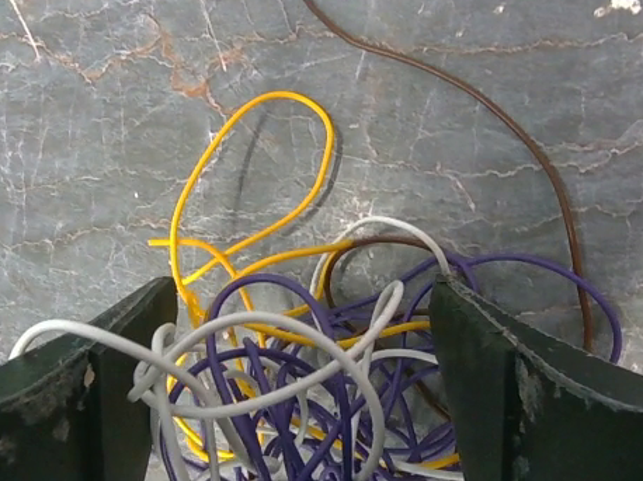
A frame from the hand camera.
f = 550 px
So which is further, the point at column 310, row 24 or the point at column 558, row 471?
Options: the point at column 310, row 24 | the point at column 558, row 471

the point at column 310, row 24

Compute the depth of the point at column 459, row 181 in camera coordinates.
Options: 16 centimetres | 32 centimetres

16 centimetres

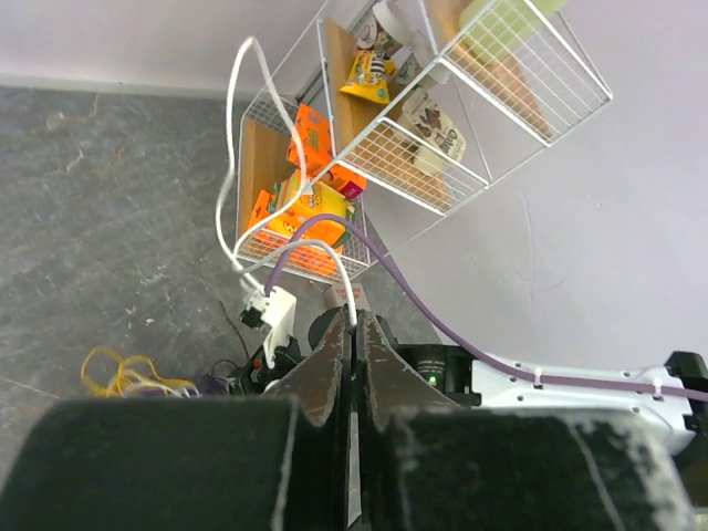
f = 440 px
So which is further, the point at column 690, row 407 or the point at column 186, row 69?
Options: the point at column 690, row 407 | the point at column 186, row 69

the point at column 186, row 69

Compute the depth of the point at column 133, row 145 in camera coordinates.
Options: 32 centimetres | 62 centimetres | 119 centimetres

62 centimetres

